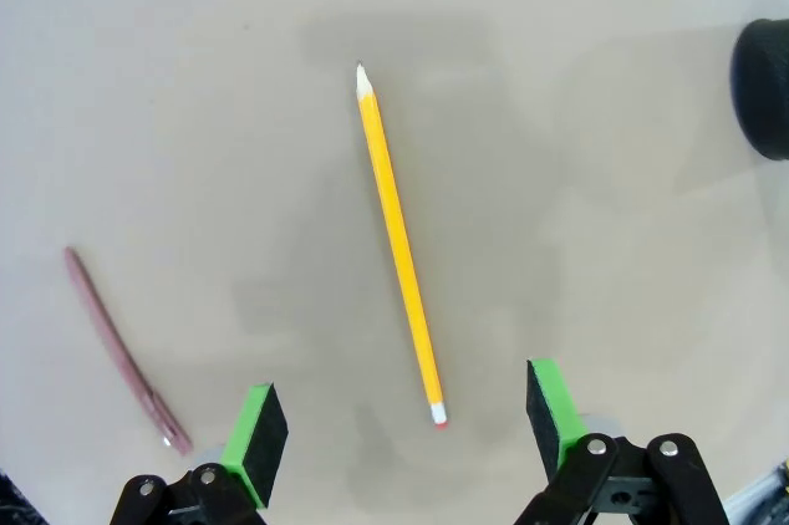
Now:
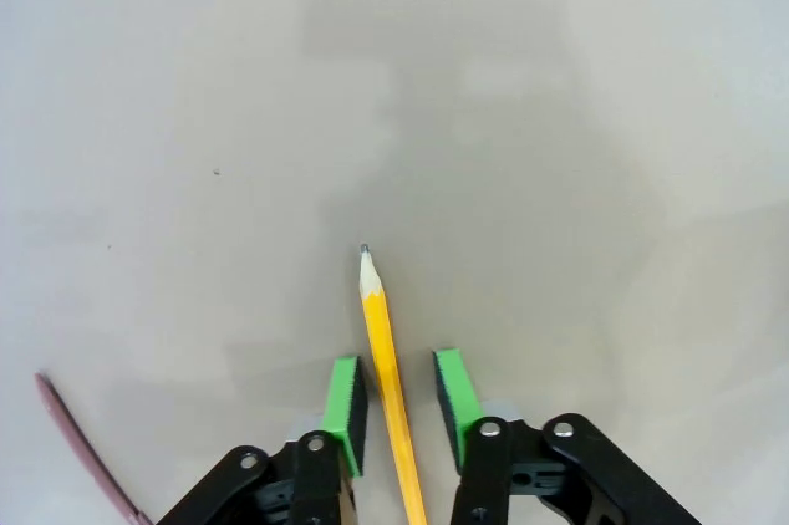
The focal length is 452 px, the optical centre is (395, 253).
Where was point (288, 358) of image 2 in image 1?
[300, 170]
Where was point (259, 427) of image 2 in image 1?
[274, 248]
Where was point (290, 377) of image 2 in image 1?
[302, 189]
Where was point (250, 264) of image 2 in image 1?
[270, 91]
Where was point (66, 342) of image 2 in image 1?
[99, 205]
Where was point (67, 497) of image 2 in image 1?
[81, 401]
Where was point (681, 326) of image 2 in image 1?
[620, 126]
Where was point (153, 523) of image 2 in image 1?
[168, 405]
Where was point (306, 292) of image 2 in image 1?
[315, 108]
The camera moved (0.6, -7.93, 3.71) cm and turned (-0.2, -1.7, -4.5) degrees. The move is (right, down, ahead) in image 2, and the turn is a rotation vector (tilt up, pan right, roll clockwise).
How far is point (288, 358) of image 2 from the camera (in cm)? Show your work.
In image 1: (300, 170)
Lens distortion: small
Corrected for the turn = (300, 170) rotated by (0.2, 1.7, 4.5) degrees = (321, 162)
Shift in y = 162 - 358 = -196 px
Pixels from centre = 162 - 253 = -91 px
Depth = (focal length × move down - pixels from centre × move ahead) / shift = (452 × (-7.93) - (-91) × 3.71) / (-196) = (-3584.36 - (-337.61)) / (-196) = -3246.75 / (-196) = 16.6 cm
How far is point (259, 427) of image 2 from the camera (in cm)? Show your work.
In image 1: (274, 248)
Lens distortion: too large to triangulate
Depth by eye ≈ 17.2 cm
